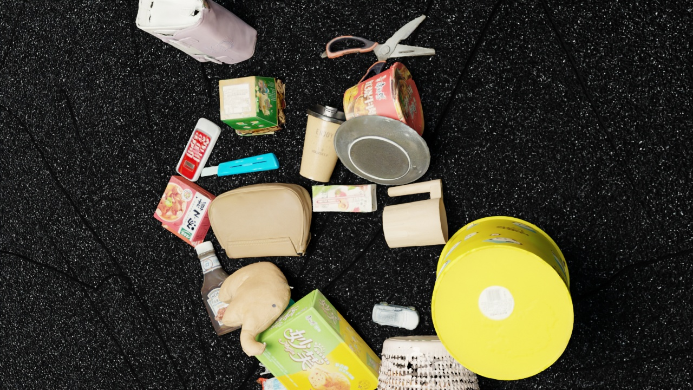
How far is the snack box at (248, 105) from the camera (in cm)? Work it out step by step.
Edges: (219, 104), (285, 104)
Actual size across the line of sight ≈ 13.1 cm
Apparent size = 285 - 219 = 66 px
Focal length ≈ 500 px
Distance = focal length * actual size / apparent size = 500 * 13.1 / 66 = 99.2 cm
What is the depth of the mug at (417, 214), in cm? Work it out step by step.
Edges: (416, 182), (416, 246)
Actual size across the line of sight ≈ 11.6 cm
Apparent size = 246 - 182 = 64 px
Distance = focal length * actual size / apparent size = 500 * 11.6 / 64 = 90.6 cm
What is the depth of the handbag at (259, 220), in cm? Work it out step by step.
Edges: (209, 218), (311, 218)
Actual size across the line of sight ≈ 20.4 cm
Apparent size = 311 - 209 = 102 px
Distance = focal length * actual size / apparent size = 500 * 20.4 / 102 = 100.0 cm
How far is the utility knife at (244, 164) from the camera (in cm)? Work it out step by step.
Edges: (201, 171), (278, 160)
Actual size across the line of sight ≈ 16.4 cm
Apparent size = sqrt((278 - 201)^2 + (171 - 160)^2) = 78 px
Distance = focal length * actual size / apparent size = 500 * 16.4 / 78 = 105.1 cm
